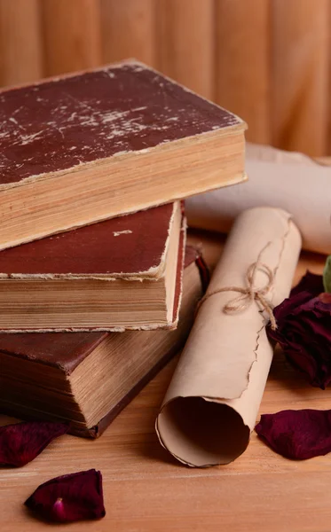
- the twine bow knot z distance from camera (centimeters): 71.8
- closer: the surface at <119, 224> or the dried rose petal at pixel <69, 497>: dried rose petal at pixel <69, 497>
- the parchment scroll at pixel <229, 346> depth (from camera) (centimeters): 66.8
- the surface at <13, 330> z distance from camera (centimeters): 67.6
- distance between the dried rose petal at pixel <69, 497> and the parchment scroll at pixel <229, 346> (centimeters): 12.1
- the surface at <299, 222> depth from viewpoint (centimeters): 83.6
- est. distance the surface at <119, 224> to the twine bow knot at pixel <248, 293> (centimeters): 8.5
- the surface at <21, 207> depth (centimeters): 68.8
